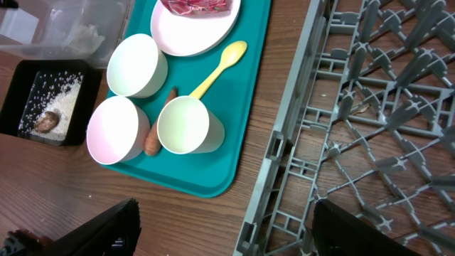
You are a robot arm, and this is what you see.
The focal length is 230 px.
Edge to edge, how wide is the bowl located at 119,124 in centimeters? A rough figure will do.
Answer:
Approx. 12 centimeters.
How far does the camera sit from the bowl located at 119,124 in centimeters? A rough figure will do.
Answer:
Approx. 44 centimeters.
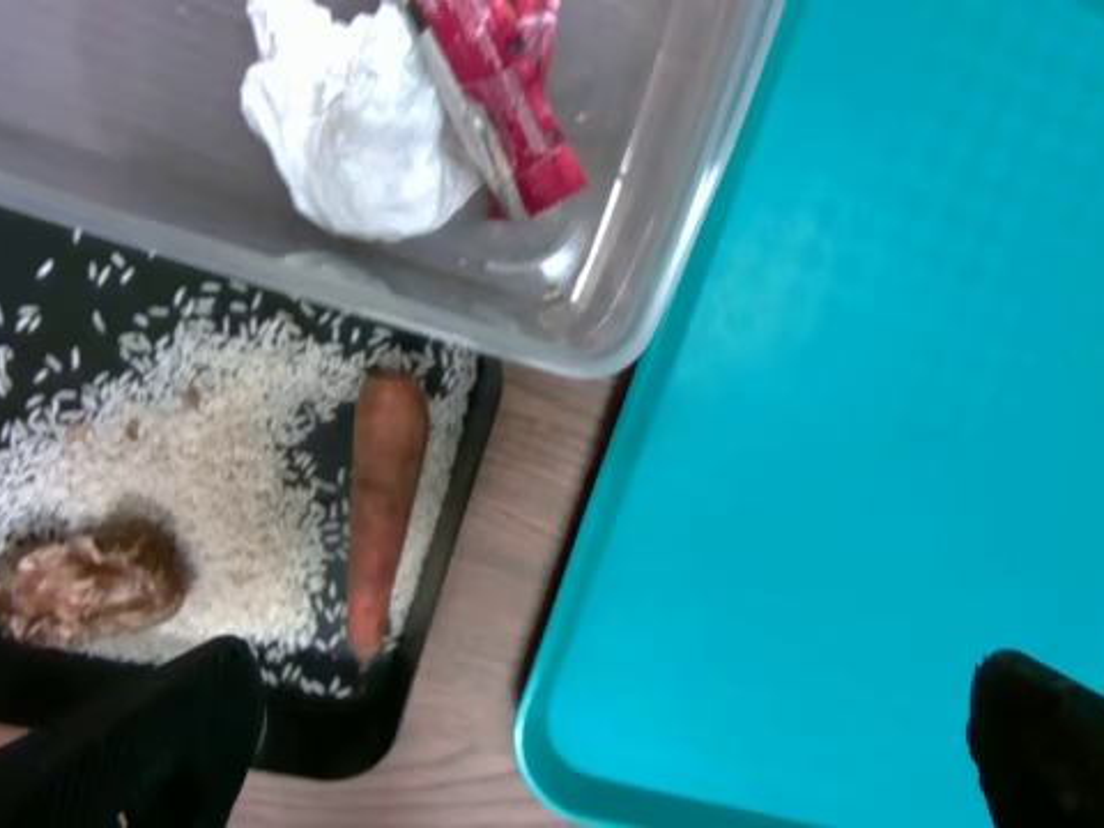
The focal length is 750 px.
Edge to edge, how wide is the carrot in centimeters? A rough figure will do.
Answer:
Approx. 2 centimeters.
How far does the camera sit from the carrot in centimeters? A rough figure will do.
Answer:
Approx. 27 centimeters.
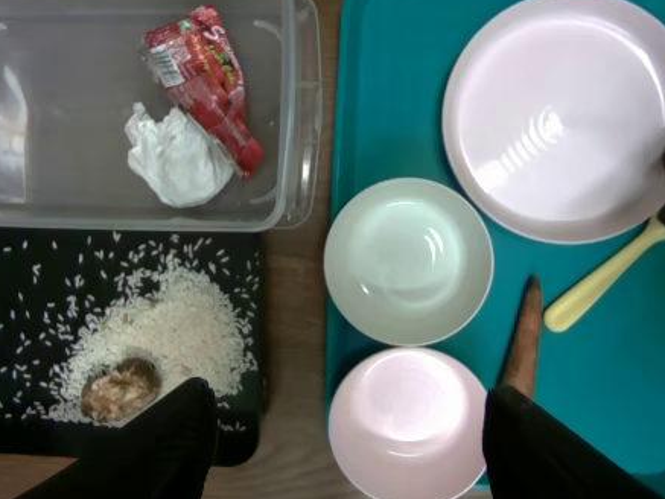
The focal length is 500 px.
How far does the camera sit from the bowl located at 408,260 in centimeters? A rough figure will do.
Answer:
Approx. 39 centimeters.
